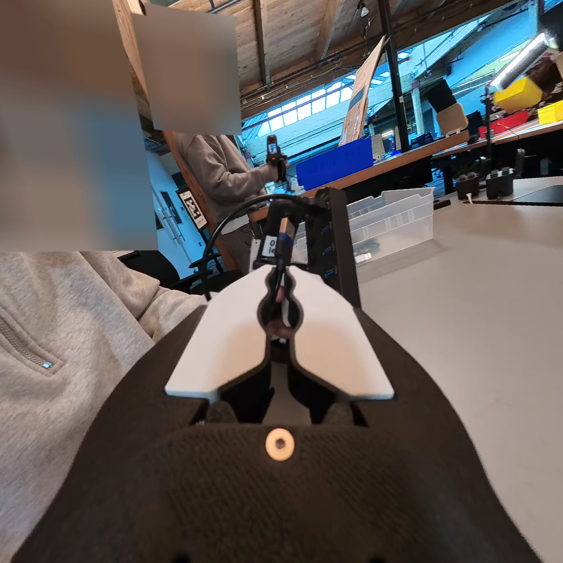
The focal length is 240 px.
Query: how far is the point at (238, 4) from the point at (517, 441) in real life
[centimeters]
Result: 500.3 centimeters
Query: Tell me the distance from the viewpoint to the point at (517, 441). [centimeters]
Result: 15.1 centimeters
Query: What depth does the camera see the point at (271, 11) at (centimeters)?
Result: 355.0 centimeters
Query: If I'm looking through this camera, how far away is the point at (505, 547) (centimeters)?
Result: 4.1 centimeters
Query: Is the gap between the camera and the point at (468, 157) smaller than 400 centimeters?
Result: yes
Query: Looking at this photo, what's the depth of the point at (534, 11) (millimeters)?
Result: 4897 millimeters
